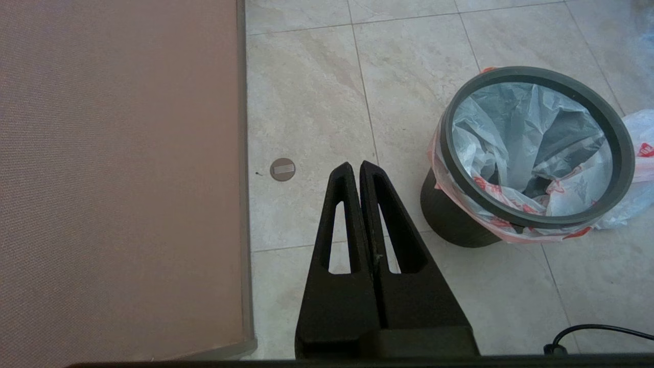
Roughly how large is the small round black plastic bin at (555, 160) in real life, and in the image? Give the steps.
Physical size ≈ 25.0 cm
Edges: (457, 93), (616, 203)
Apparent size = √((616 − 457)² + (203 − 93)²) = 193 px
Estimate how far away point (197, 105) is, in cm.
53.9
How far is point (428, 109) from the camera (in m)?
0.838
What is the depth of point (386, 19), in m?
0.971
